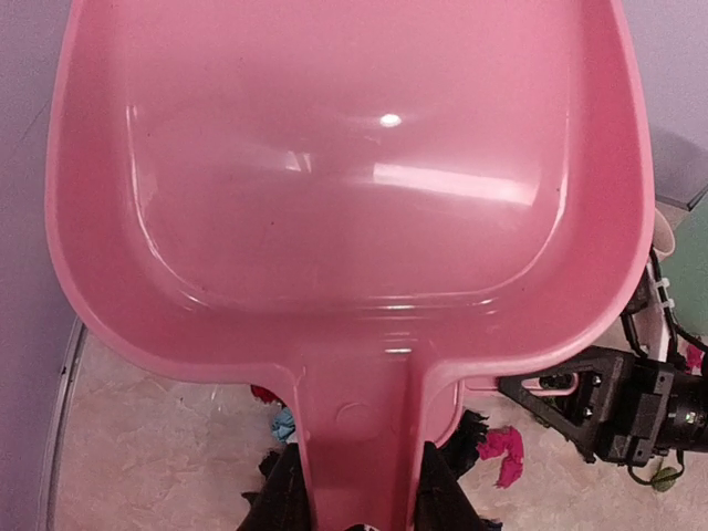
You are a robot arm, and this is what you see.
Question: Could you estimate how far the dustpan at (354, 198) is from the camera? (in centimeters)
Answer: 10.4 centimeters

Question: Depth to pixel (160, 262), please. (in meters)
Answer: 0.100 meters

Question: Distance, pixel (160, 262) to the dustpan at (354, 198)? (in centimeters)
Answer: 5.7 centimeters

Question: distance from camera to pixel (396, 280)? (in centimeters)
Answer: 10.4 centimeters

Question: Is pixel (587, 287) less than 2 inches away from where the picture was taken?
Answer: No

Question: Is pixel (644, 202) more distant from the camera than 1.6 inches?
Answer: Yes

